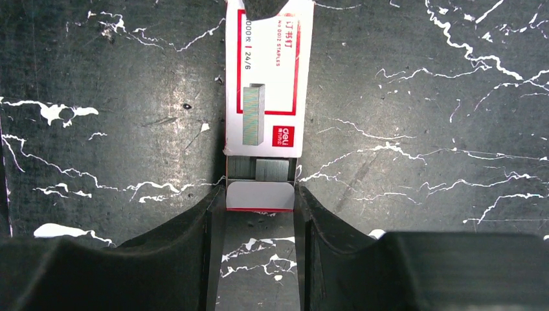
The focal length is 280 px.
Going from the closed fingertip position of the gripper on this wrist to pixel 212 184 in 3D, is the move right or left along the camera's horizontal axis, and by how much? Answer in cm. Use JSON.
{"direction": "left", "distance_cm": 2.6}

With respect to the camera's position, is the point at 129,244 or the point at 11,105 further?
the point at 11,105

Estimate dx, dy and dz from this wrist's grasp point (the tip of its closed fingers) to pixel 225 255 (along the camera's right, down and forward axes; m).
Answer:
(-0.021, 0.039, 0.013)

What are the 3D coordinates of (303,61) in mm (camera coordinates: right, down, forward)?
(12, -42, 122)

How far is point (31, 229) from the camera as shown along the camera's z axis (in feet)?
0.484

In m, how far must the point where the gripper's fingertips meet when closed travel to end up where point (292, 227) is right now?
0.031

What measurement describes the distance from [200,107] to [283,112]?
44 millimetres

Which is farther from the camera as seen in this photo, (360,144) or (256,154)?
(360,144)

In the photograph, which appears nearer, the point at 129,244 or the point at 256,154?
the point at 129,244

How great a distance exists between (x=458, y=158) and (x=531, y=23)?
79mm

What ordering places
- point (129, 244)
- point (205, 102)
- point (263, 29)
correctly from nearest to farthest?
point (129, 244) < point (263, 29) < point (205, 102)

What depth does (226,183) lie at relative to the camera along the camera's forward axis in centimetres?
14.5

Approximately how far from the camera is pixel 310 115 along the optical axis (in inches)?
5.83

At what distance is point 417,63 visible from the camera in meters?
0.147

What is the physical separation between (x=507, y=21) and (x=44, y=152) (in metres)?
0.248

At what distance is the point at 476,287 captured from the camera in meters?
0.030

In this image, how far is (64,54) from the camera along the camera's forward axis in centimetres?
13.0

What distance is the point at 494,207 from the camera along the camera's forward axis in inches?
6.77

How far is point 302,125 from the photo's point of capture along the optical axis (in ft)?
0.429

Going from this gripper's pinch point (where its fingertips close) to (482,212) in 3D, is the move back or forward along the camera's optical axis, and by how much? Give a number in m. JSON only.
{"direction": "forward", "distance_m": 0.023}

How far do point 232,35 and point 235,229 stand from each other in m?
0.101

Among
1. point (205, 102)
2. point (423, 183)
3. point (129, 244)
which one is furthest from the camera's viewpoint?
point (423, 183)

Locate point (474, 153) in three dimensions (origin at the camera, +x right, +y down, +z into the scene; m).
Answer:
(0.117, -0.003, 0.162)

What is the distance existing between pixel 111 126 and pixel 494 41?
0.205 metres

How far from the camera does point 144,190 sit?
149 mm

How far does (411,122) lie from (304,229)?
3.97 inches

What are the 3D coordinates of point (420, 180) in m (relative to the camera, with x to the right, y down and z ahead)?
(0.085, 0.013, 0.163)
